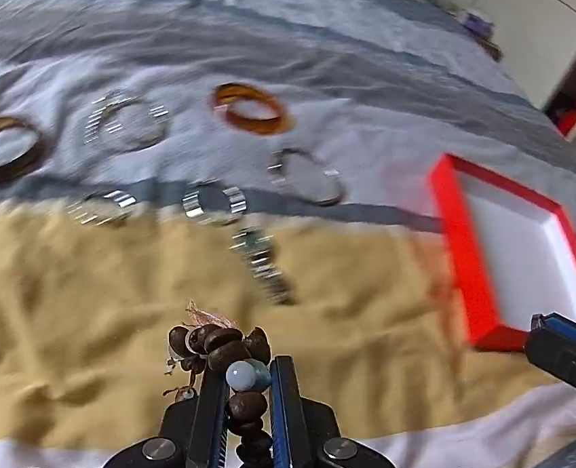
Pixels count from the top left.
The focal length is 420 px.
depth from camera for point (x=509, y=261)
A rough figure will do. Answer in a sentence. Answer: Point (x=509, y=261) is at a depth of 41 centimetres.
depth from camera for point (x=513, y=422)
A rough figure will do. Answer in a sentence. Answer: Point (x=513, y=422) is at a depth of 26 centimetres.
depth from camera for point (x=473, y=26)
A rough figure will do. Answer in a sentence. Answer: Point (x=473, y=26) is at a depth of 175 centimetres.
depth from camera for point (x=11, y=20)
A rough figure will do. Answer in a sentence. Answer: Point (x=11, y=20) is at a depth of 39 centimetres.
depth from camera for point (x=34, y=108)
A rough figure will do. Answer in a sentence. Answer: Point (x=34, y=108) is at a depth of 31 centimetres.
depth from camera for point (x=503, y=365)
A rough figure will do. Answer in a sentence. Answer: Point (x=503, y=365) is at a depth of 31 centimetres.
